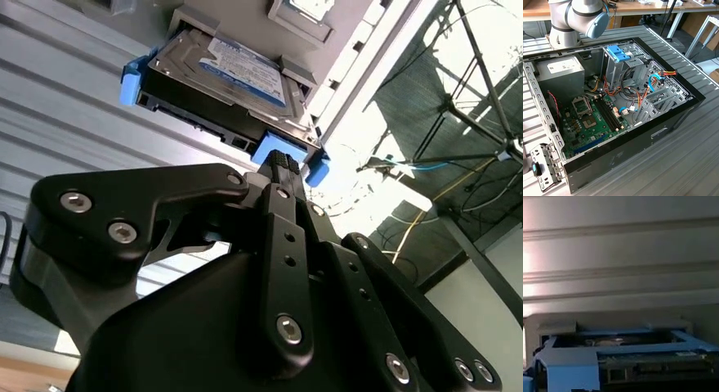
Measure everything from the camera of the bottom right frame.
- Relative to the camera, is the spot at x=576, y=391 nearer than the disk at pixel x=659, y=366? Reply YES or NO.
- YES
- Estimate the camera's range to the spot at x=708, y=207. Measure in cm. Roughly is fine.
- 35 cm
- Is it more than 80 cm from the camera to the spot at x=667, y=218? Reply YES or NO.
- NO
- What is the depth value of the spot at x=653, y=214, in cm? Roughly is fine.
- 35 cm
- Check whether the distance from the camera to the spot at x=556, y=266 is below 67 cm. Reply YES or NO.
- YES
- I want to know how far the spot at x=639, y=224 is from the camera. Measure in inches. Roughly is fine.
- 14 in
